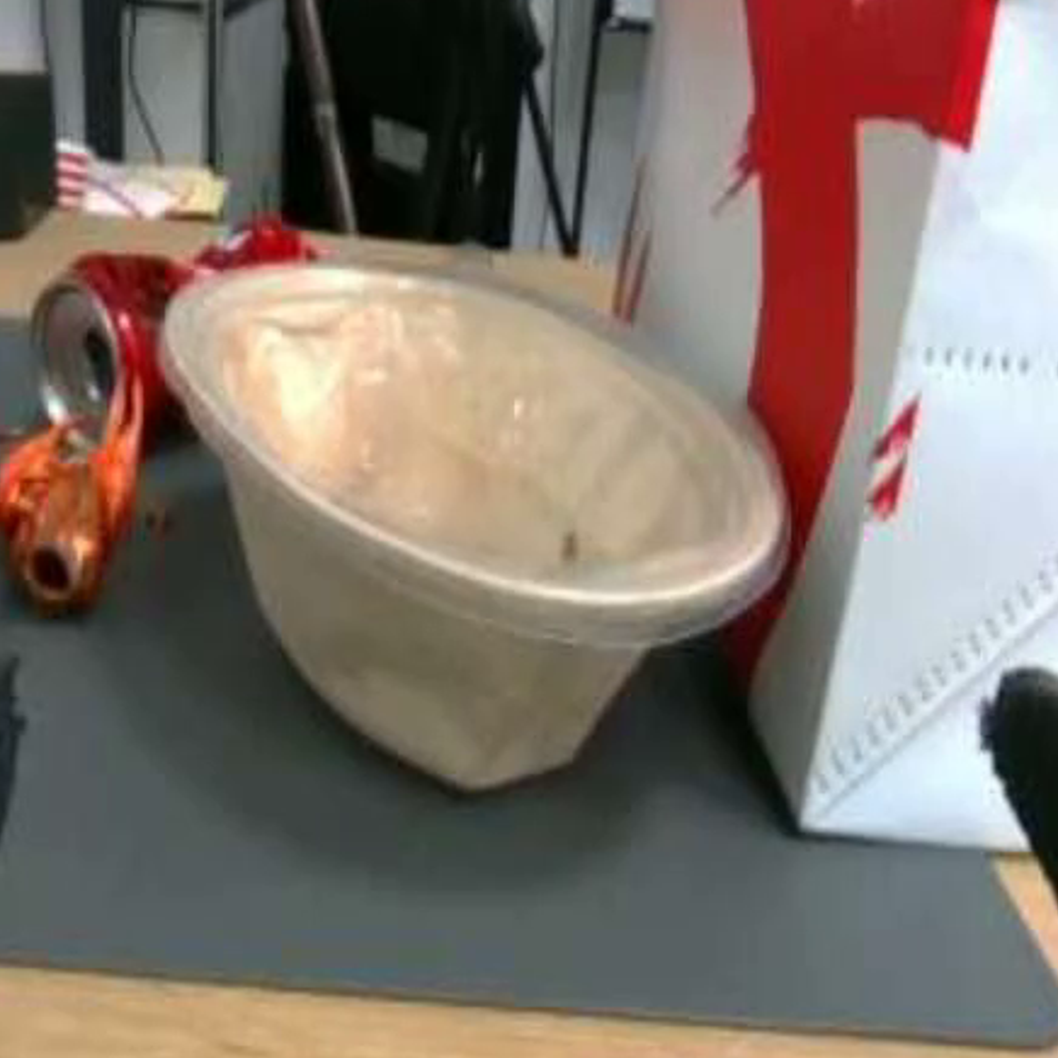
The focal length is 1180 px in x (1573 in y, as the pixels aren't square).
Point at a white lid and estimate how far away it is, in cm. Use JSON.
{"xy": [474, 428], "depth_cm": 39.9}
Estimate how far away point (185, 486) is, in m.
0.453
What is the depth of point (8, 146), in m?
0.733
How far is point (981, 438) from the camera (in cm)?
25.5
